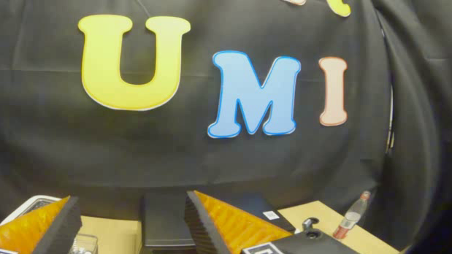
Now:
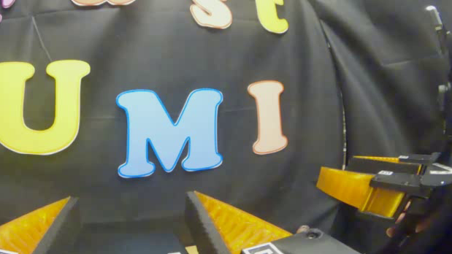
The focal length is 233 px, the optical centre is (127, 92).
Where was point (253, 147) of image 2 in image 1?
[320, 117]
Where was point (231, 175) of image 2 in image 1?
[300, 143]
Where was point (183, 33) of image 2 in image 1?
[267, 5]
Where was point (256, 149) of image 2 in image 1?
[323, 120]
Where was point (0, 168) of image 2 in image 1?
[79, 128]
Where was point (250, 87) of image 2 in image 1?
[321, 62]
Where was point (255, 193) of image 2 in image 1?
[316, 163]
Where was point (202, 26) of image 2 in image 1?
[283, 0]
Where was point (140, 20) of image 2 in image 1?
out of view
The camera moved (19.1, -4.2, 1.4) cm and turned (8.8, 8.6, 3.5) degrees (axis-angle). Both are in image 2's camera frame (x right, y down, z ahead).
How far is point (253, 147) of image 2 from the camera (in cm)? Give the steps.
Same point in image 1: (320, 117)
Lens distortion: too large to triangulate
Depth ≈ 74.4 cm
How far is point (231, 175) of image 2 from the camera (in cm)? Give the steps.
Same point in image 1: (300, 143)
Lens distortion: too large to triangulate
Depth ≈ 71.8 cm
